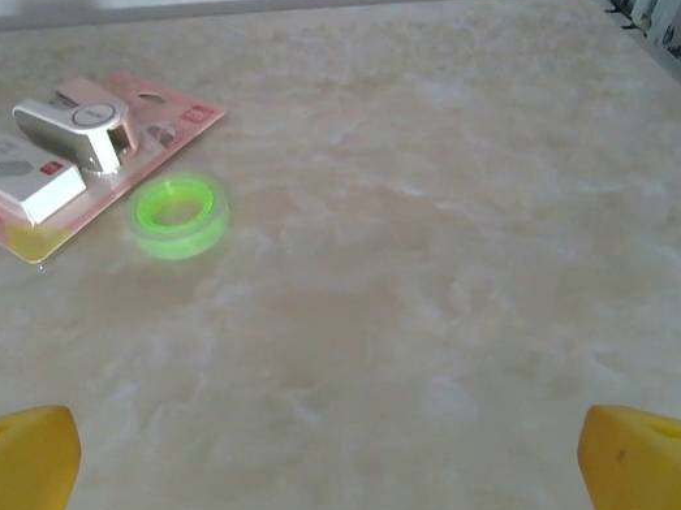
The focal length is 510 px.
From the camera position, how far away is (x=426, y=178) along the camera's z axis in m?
0.260

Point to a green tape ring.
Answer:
(179,215)

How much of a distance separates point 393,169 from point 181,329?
13.2 centimetres

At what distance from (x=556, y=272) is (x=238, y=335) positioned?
135 millimetres

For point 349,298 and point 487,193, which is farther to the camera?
point 487,193

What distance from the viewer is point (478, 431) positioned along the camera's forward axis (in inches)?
6.86

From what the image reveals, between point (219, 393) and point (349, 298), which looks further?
point (349, 298)

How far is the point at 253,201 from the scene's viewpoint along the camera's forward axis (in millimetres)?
250

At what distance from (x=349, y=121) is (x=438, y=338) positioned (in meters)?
0.148

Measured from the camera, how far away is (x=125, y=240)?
9.18 inches

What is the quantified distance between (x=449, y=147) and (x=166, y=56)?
210 mm

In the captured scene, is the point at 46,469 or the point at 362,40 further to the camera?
the point at 362,40

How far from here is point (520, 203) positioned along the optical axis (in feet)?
0.812

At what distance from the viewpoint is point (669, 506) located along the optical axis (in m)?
0.074

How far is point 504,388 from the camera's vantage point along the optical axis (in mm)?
184

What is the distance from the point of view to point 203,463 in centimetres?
16.8

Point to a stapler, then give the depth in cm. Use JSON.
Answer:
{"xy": [83, 122], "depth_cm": 24.6}

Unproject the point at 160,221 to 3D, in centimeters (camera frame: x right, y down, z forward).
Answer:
(-8.3, -1.5, 23.5)

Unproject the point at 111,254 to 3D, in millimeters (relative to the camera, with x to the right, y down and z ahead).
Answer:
(-103, 0, 228)
